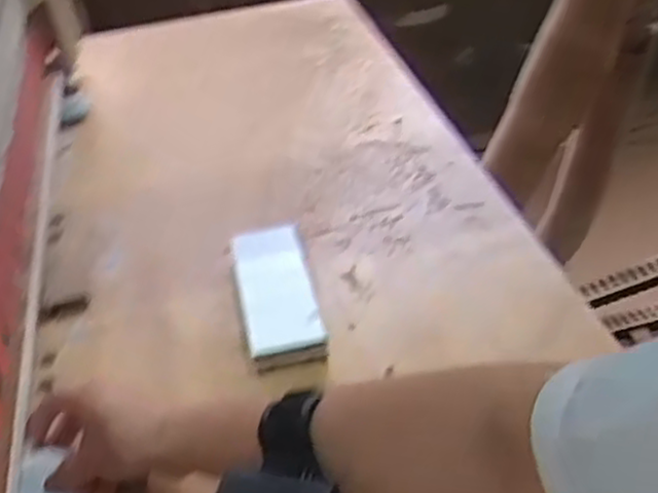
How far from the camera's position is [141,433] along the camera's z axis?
520 mm

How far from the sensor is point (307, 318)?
26.29 inches

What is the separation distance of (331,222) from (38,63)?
451mm

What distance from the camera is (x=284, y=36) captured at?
1.231 meters

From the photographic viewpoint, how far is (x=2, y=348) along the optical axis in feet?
1.951

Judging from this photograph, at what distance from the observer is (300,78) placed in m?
1.234

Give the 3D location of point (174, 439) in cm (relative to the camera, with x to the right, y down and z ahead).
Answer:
(-9.9, 12.3, 51.7)

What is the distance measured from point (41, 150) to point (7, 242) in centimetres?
23.1

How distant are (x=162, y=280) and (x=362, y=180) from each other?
0.794 ft

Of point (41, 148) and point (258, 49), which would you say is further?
point (258, 49)

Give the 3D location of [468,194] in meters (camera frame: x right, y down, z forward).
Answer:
(0.142, -0.053, 0.826)

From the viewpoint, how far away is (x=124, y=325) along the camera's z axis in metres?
0.715

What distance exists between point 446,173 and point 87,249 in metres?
0.375

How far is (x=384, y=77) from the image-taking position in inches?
40.90

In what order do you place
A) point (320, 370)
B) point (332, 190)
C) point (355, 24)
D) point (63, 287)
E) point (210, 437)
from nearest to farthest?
1. point (210, 437)
2. point (320, 370)
3. point (63, 287)
4. point (332, 190)
5. point (355, 24)

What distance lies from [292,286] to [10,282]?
0.232m

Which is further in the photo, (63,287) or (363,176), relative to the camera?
(363,176)

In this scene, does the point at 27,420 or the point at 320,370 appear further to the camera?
the point at 320,370

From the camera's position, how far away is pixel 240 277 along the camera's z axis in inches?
27.85

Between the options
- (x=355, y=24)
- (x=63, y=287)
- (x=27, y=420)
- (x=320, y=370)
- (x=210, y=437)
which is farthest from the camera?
(x=355, y=24)

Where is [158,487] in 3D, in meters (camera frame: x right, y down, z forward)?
(-0.116, 0.164, 0.551)

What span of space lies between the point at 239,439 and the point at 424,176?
0.431m

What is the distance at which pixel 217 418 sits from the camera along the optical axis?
0.519 metres
